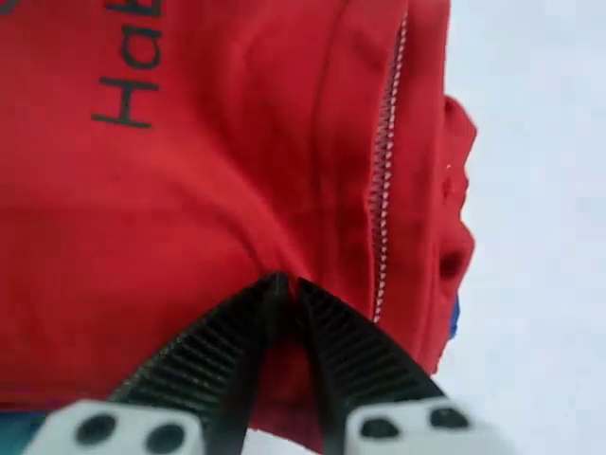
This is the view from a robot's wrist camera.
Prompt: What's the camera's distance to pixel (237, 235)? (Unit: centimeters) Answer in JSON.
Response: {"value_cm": 14.4}

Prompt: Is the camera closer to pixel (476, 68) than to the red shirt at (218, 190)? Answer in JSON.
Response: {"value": false}

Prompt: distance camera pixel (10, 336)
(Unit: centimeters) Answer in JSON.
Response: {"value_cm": 12.4}

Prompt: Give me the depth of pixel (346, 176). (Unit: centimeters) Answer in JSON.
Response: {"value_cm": 15.1}

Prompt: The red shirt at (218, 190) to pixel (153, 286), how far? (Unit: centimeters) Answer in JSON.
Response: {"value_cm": 3.7}

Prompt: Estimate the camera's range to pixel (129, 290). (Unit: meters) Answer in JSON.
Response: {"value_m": 0.132}

